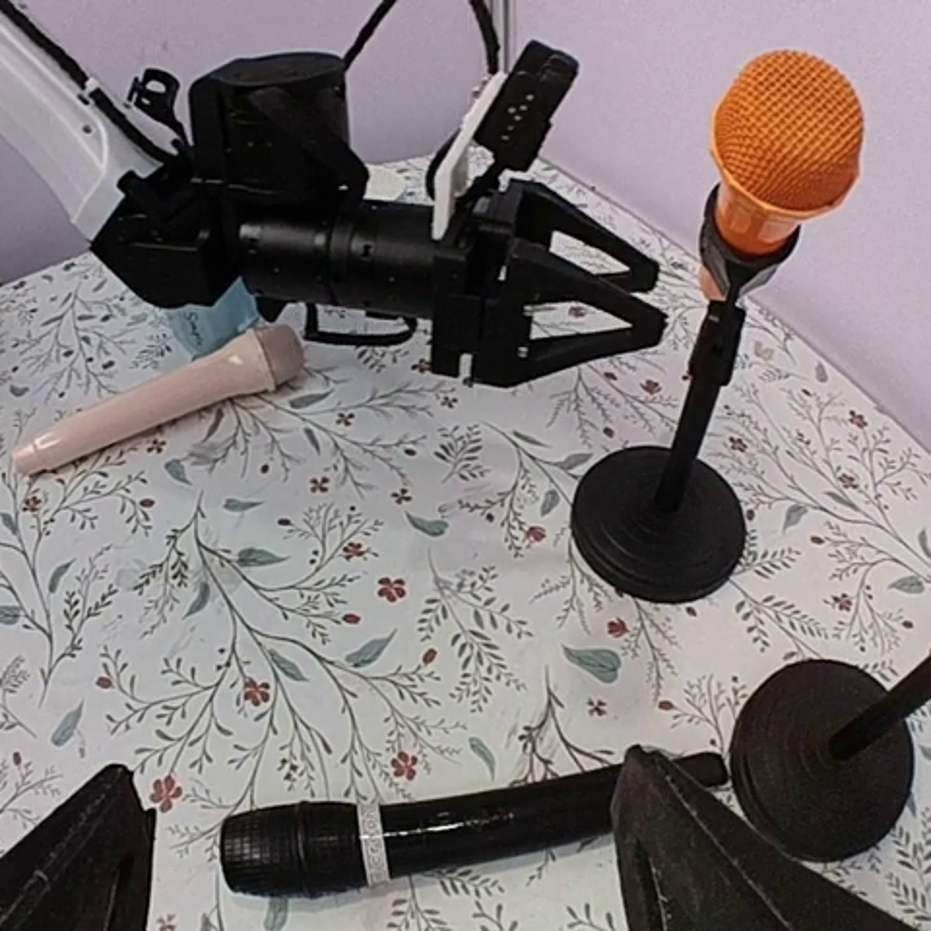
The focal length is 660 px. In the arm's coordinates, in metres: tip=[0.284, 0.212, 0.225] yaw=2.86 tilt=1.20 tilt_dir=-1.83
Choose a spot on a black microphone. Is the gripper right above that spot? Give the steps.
Black microphone: at (307, 848)
Going straight down, the gripper lands at: (413, 909)
Gap right in the picture ≈ -0.042 m
Gap up in the picture ≈ 0.023 m
Picture right, in the arm's axes = (cos(yaw), sin(yaw)) = (cos(2.86), sin(2.86)) = (-0.961, 0.278)
Picture up, in the arm's axes = (-sin(yaw), cos(yaw)) = (-0.278, -0.961)
Move = gap right × picture right + gap up × picture up = -0.042 × (-0.961, 0.278) + 0.023 × (-0.278, -0.961) = (0.034, -0.034) m
New position = tip + move = (0.284, 0.212) + (0.034, -0.034) = (0.318, 0.178) m
Length of the move = √(0.034² + (-0.034)²) = 0.048 m
Lined up (within 0.02 m)? 0.048 ≥ 0.02, so no
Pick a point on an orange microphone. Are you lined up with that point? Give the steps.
Orange microphone: at (786, 127)
Going straight down, the gripper lands at: (413, 909)
Gap right in the picture ≈ 0.118 m
Gap up in the picture ≈ 0.135 m
Picture right, in the arm's axes = (cos(yaw), sin(yaw)) = (cos(2.86), sin(2.86)) = (-0.961, 0.278)
Picture up, in the arm's axes = (-sin(yaw), cos(yaw)) = (-0.278, -0.961)
Move = gap right × picture right + gap up × picture up = 0.118 × (-0.961, 0.278) + 0.135 × (-0.278, -0.961) = (-0.151, -0.097) m
New position = tip + move = (0.284, 0.212) + (-0.151, -0.097) = (0.133, 0.115) m
Length of the move = √((-0.151)² + (-0.097)²) = 0.179 m
Lined up (within 0.02 m)? 0.179 ≥ 0.02, so no
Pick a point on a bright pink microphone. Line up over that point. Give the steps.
Bright pink microphone: at (260, 359)
Going straight down, the gripper lands at: (413, 909)
Gap right in the picture ≈ -0.091 m
Gap up in the picture ≈ 0.347 m
Picture right, in the arm's axes = (cos(yaw), sin(yaw)) = (cos(2.86), sin(2.86)) = (-0.961, 0.278)
Picture up, in the arm's axes = (-sin(yaw), cos(yaw)) = (-0.278, -0.961)
Move = gap right × picture right + gap up × picture up = -0.091 × (-0.961, 0.278) + 0.347 × (-0.278, -0.961) = (-0.009, -0.359) m
New position = tip + move = (0.284, 0.212) + (-0.009, -0.359) = (0.275, -0.147) m
Length of the move = √((-0.009)² + (-0.359)²) = 0.359 m
Lined up to begin with (within 0.02 m)? 0.359 ≥ 0.02, so no
